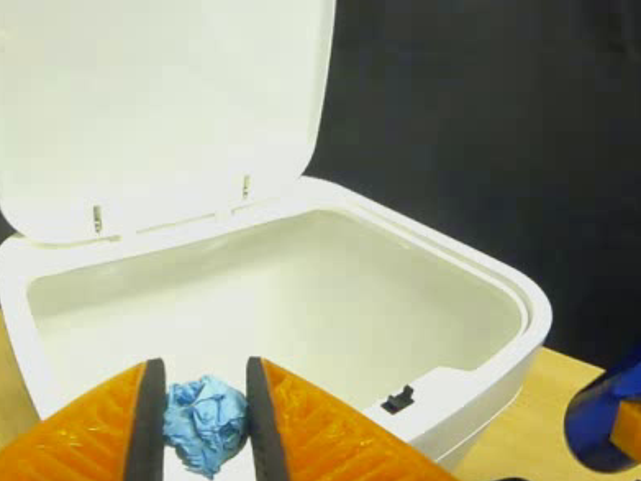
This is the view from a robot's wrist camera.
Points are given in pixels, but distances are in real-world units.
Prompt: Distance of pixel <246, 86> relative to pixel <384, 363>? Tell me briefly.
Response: That's roughly 21.3 centimetres.

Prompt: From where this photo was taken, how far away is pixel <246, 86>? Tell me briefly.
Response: It's roughly 28.0 centimetres from the lens.

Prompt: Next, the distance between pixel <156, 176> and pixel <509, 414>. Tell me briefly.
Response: Roughly 45.0 centimetres in a straight line.

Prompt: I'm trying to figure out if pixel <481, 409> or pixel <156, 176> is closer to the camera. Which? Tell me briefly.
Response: It's pixel <481, 409>.

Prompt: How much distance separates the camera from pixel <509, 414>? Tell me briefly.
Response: It's about 50.5 centimetres away.

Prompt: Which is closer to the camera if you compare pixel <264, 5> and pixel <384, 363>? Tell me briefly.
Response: The closer one is pixel <264, 5>.

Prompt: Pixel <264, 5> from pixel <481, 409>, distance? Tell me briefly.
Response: Just about 25.3 centimetres.

